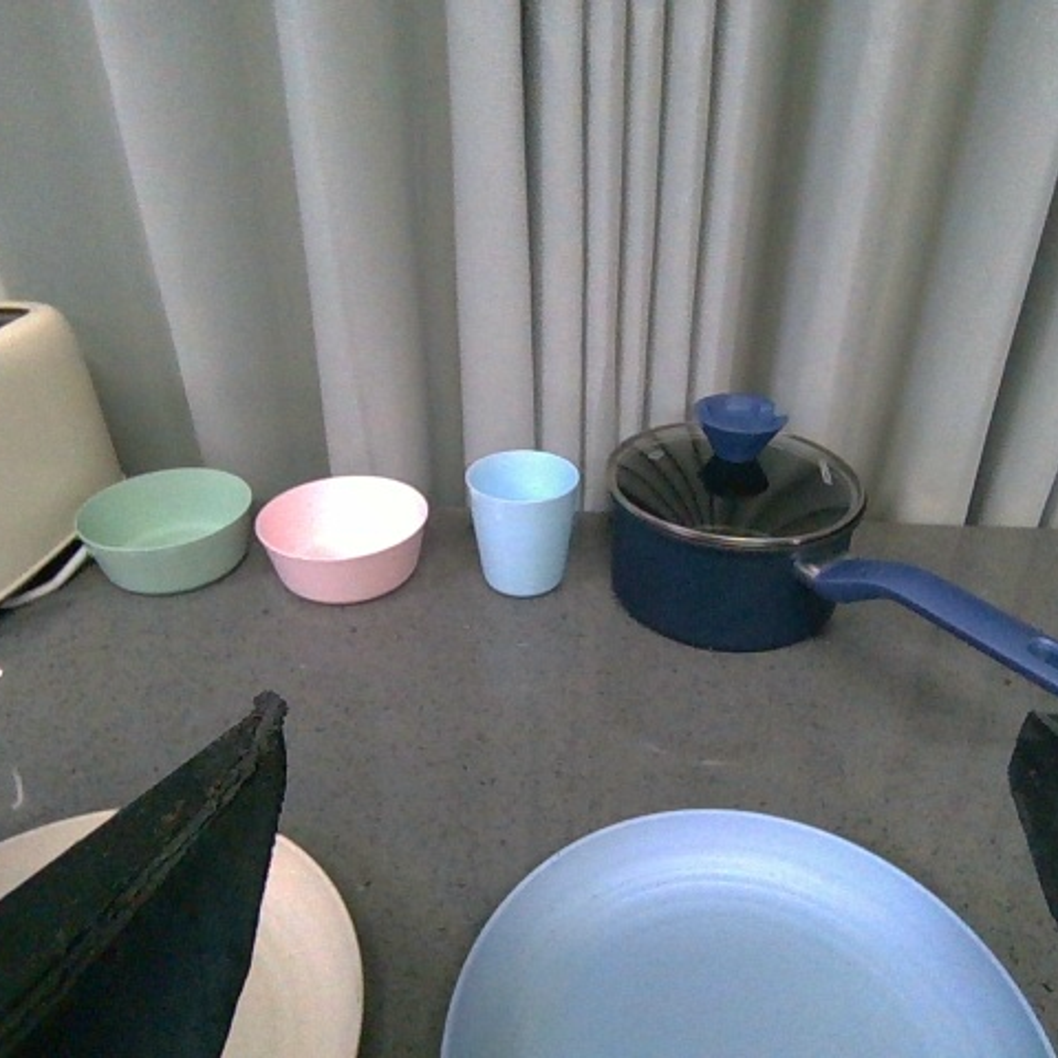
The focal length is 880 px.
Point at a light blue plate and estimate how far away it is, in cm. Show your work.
Position in the image: (743, 951)
Edges: (481, 933), (975, 933)
Apparent size = 975 - 481 = 494 px
True size ≈ 20.1 cm
Distance from the camera = focal length * true size / apparent size = 880 * 20.1 / 494 = 35.8 cm
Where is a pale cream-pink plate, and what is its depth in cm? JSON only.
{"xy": [316, 968], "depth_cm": 33.8}
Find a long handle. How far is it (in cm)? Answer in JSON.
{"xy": [953, 627], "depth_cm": 44.5}
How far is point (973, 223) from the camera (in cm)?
57.7
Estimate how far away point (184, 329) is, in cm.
63.5
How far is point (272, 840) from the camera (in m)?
0.095
